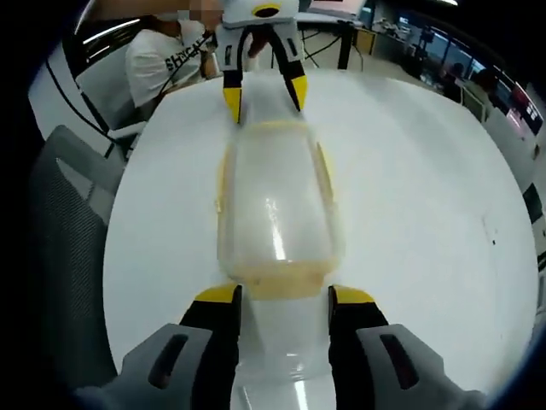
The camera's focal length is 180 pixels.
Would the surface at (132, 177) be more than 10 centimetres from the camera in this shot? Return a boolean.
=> True
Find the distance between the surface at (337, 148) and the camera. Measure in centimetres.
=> 20.6 centimetres.
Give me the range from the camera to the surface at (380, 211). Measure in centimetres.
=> 16.5 centimetres.
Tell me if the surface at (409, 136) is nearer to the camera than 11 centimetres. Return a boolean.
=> False
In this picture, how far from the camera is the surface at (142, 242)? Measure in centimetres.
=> 15.7 centimetres.
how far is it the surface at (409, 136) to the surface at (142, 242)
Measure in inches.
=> 15.9 inches.
